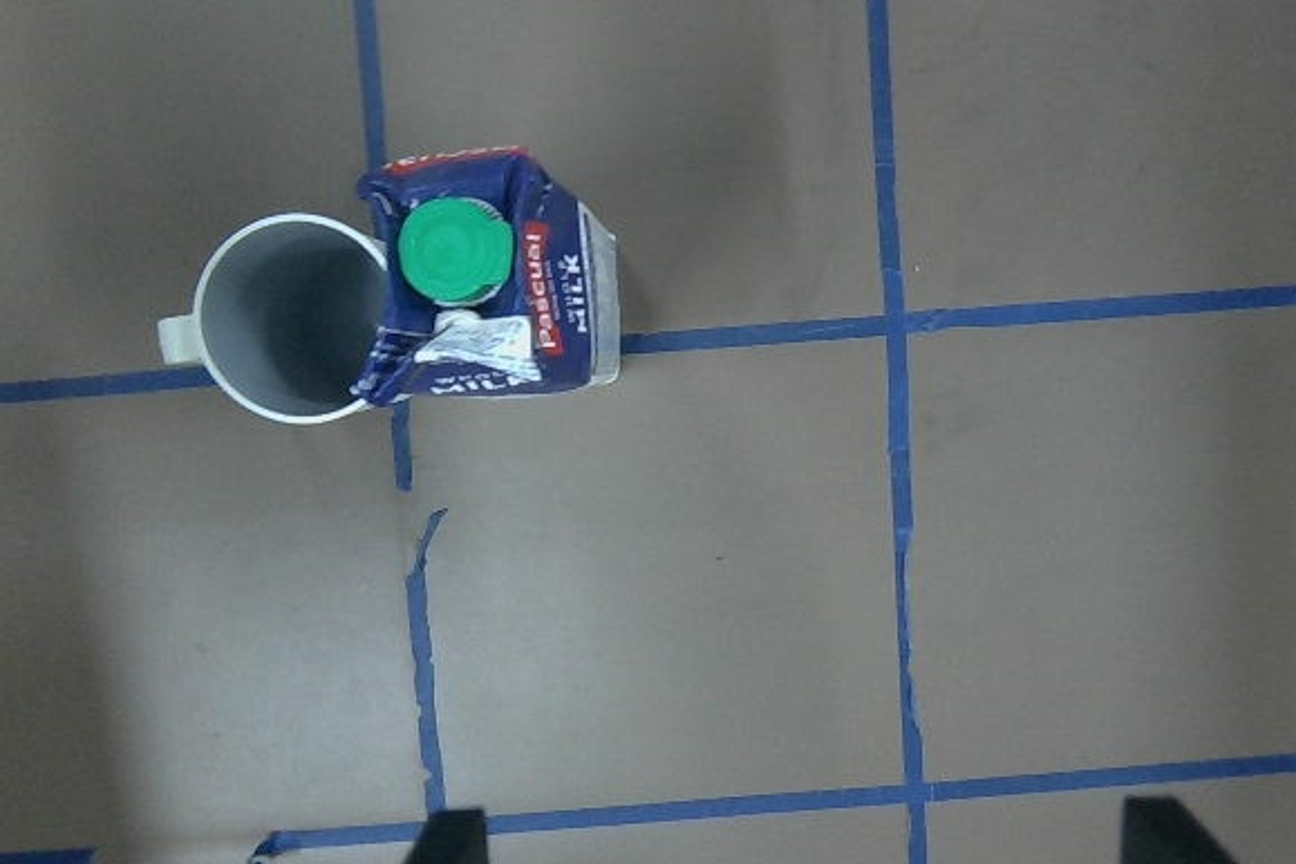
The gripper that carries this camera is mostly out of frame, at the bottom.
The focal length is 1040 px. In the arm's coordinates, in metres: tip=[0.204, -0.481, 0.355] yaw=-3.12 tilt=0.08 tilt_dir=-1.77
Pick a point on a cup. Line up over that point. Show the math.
Cup: at (280, 321)
Going straight down, the gripper lands at: (736, 540)
Gap right in the image ~ -0.207 m
Gap up in the image ~ 0.110 m
Image right, in the arm's axes = (cos(yaw), sin(yaw)) = (cos(-3.12), sin(-3.12)) = (-1.000, -0.022)
Image up, in the arm's axes = (-sin(yaw), cos(yaw)) = (0.022, -1.000)
Move = gap right * image right + gap up * image up = -0.207 * (-1.000, -0.022) + 0.110 * (0.022, -1.000) = (0.209, -0.105) m
Target = tip + move = (0.204, -0.481) + (0.209, -0.105) = (0.413, -0.586) m
Length of the move = sqrt(0.209**2 + (-0.105)**2) = 0.234 m
Lined up before moving (within 0.02 m)? 0.234 >= 0.02, so no
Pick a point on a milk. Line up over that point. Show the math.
Milk: at (482, 283)
Going straight down, the gripper lands at: (736, 540)
Gap right in the image ~ -0.079 m
Gap up in the image ~ 0.104 m
Image right, in the arm's axes = (cos(yaw), sin(yaw)) = (cos(-3.12), sin(-3.12)) = (-1.000, -0.022)
Image up, in the arm's axes = (-sin(yaw), cos(yaw)) = (0.022, -1.000)
Move = gap right * image right + gap up * image up = -0.079 * (-1.000, -0.022) + 0.104 * (0.022, -1.000) = (0.081, -0.102) m
Target = tip + move = (0.204, -0.481) + (0.081, -0.102) = (0.285, -0.583) m
Length of the move = sqrt(0.081**2 + (-0.102)**2) = 0.130 m
Lined up before moving (within 0.02 m)? 0.130 >= 0.02, so no
